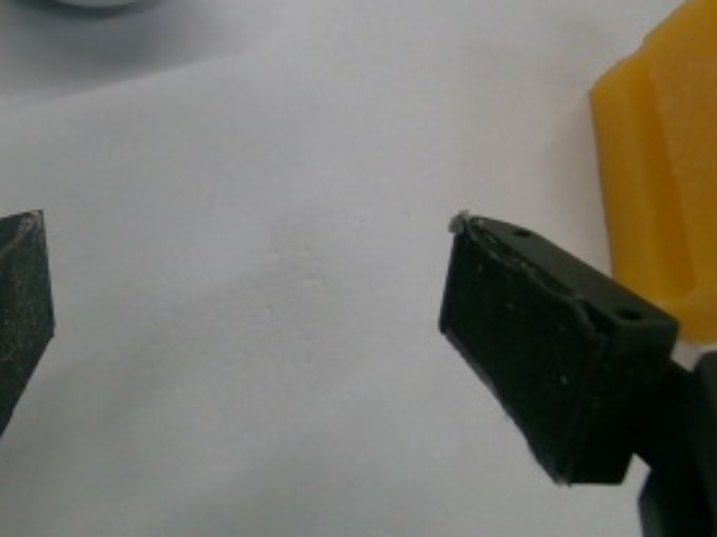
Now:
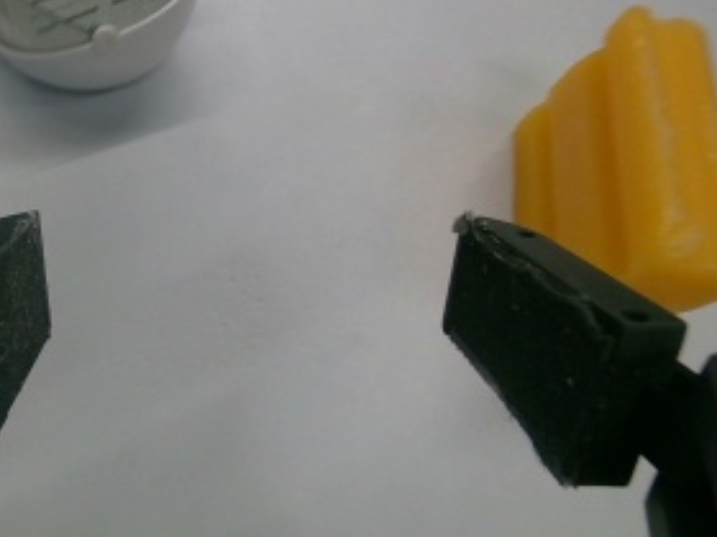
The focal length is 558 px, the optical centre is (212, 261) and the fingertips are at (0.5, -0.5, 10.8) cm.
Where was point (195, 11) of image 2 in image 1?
out of view
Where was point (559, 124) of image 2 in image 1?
[664, 73]
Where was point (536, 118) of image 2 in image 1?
[623, 73]
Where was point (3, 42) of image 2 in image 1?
out of view
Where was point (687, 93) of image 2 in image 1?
out of view
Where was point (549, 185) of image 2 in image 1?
[655, 146]
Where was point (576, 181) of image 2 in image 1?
[707, 135]
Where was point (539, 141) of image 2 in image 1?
[632, 97]
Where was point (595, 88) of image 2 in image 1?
out of view
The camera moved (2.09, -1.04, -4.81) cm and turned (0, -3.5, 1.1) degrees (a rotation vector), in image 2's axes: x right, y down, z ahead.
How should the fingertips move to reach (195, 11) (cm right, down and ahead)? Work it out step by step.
Same point in image 1: out of view, so can't triangulate
Depth by eye: about 27.0 cm
Right of the camera = (x - centre x) * depth / focal length = (195 - 212) * 27.0 / 558 = -0.8 cm
Down from the camera = (y - centre y) * depth / focal length = (11 - 261) * 27.0 / 558 = -12.1 cm
From the fingertips = (right, down, depth) - fingertips = (-0.8, -12.1, 27.0) - (0.5, -0.5, 10.8) = (-1.3, -11.6, 16.2) cm
Between the fingers? no
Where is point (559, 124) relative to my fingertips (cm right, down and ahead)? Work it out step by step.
Same point in image 1: (664, 73)
Lens distortion: small
Without the rotation = (664, 73) rotated by (0, 3.5, -1.1) degrees = (719, 53)
Disparity in x = 719 - 559 = 160 px
Pixels from centre = 719 - 212 = 507 px
Depth = (focal length * move right - pixels from centre * move ahead) / disparity = (558 * 2.09 - 507 * (-4.81)) / 160 = (1166.22 - (-2438.67)) / 160 = 3604.89 / 160 = 22.5 cm
Right of the camera: about 14.1 cm
Down from the camera: about -5.6 cm
From the fingertips = (right, down, depth) - fingertips = (14.1, -5.6, 22.5) - (0.5, -0.5, 10.8) = (13.6, -5.1, 11.7) cm
Between the fingers? no
